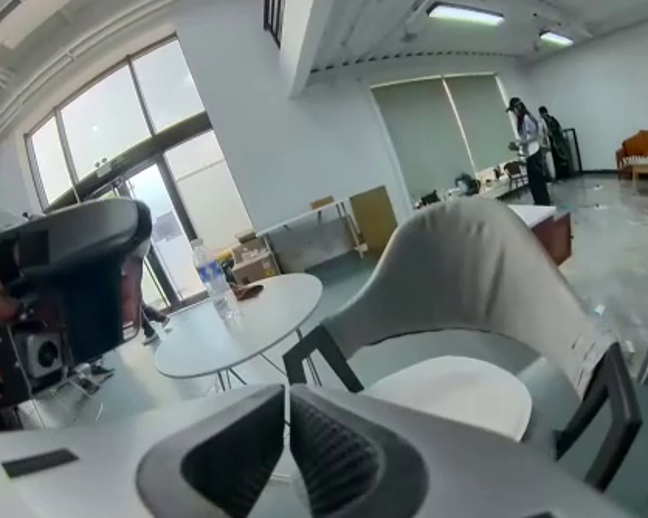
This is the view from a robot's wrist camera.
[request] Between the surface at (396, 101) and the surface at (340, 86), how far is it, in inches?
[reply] 40.1in or so.
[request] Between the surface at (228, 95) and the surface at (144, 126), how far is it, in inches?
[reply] 55.0in or so.
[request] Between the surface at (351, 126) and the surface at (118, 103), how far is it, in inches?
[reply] 144.4in or so.
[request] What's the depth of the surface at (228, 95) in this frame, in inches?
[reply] Estimated at 105.5in.
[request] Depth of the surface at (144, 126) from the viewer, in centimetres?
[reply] That's 262.0cm.
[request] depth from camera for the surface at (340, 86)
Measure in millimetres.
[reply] Roughly 3047mm from the viewpoint.
